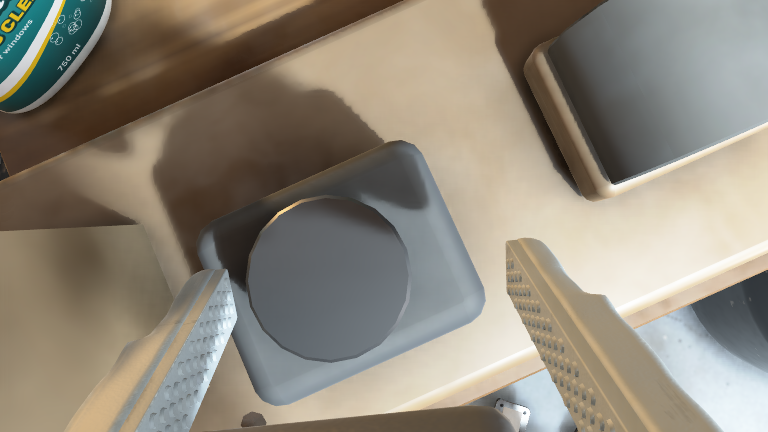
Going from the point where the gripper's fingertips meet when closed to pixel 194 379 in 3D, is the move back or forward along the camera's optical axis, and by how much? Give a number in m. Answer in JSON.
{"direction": "back", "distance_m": 0.040}

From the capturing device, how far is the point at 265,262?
18.9 cm

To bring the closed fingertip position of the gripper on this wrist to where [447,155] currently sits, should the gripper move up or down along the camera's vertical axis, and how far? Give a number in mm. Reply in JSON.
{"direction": "up", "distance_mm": 50}

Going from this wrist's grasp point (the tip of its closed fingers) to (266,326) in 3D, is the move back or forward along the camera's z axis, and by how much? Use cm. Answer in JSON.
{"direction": "forward", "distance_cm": 2.0}

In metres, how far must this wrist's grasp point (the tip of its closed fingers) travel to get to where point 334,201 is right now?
0.04

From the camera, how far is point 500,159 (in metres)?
0.29

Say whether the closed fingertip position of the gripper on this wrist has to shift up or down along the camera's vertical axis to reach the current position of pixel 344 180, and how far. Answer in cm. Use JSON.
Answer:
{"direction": "up", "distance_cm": 3.3}

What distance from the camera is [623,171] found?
242 millimetres

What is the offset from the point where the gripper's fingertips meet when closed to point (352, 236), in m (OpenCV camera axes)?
(-0.006, -0.012, 0.021)

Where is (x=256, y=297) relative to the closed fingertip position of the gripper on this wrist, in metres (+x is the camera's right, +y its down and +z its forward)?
(-0.038, 0.008, 0.020)

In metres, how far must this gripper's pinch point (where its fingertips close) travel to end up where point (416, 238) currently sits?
0.05

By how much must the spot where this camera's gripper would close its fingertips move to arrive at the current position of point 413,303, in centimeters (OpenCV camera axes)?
(1.6, 1.5, 4.8)

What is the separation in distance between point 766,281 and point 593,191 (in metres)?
1.01

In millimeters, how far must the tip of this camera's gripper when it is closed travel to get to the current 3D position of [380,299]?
21

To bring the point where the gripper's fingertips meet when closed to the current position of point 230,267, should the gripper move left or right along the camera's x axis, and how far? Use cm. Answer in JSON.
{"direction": "left", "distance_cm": 5.5}

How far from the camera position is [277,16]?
355 millimetres

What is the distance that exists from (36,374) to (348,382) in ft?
0.45

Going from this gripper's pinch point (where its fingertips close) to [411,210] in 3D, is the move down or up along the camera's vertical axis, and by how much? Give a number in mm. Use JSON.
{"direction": "up", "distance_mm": 21}

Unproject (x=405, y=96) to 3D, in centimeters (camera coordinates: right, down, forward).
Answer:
(1.1, -6.2, 29.3)
